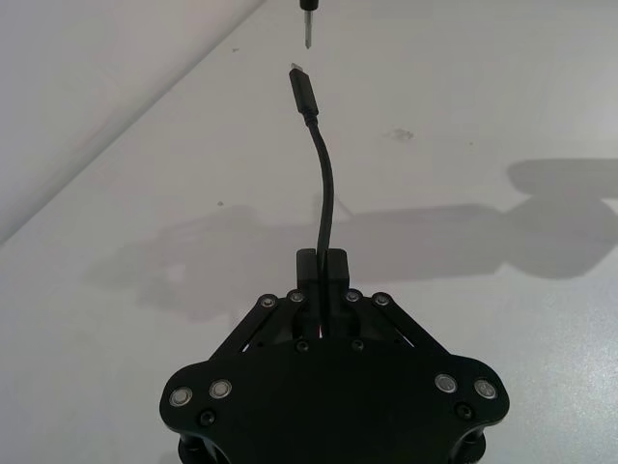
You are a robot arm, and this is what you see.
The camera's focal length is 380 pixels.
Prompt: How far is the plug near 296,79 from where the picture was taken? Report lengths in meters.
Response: Around 0.183 meters

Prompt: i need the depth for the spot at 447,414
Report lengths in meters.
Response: Around 0.097 meters

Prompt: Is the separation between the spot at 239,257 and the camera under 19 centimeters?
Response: No

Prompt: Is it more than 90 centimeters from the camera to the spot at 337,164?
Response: No

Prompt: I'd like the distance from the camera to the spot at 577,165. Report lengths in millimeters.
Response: Around 315 millimeters

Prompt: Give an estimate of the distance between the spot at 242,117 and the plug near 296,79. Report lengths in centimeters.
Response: Around 28.9 centimeters

